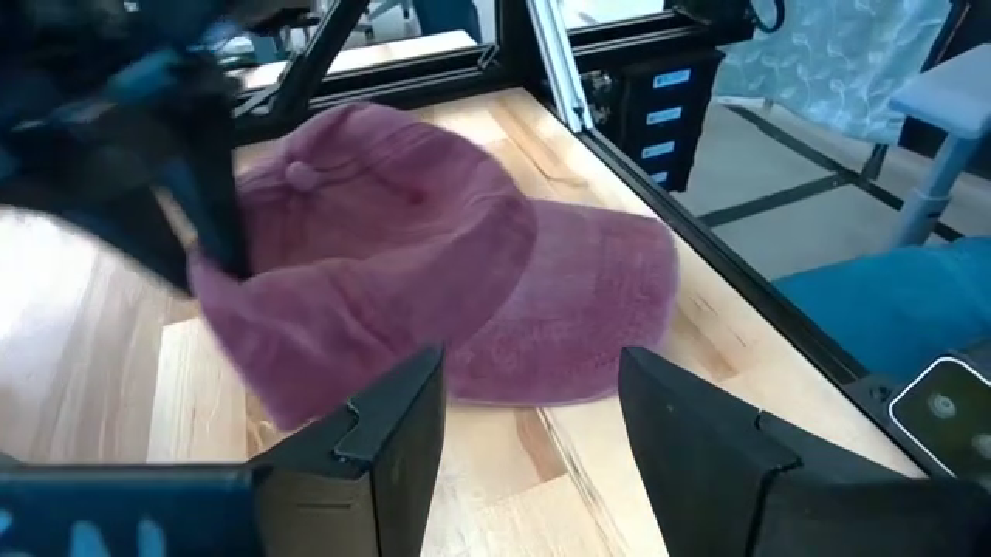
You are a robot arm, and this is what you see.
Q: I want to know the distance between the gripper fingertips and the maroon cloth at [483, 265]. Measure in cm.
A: 12 centimetres
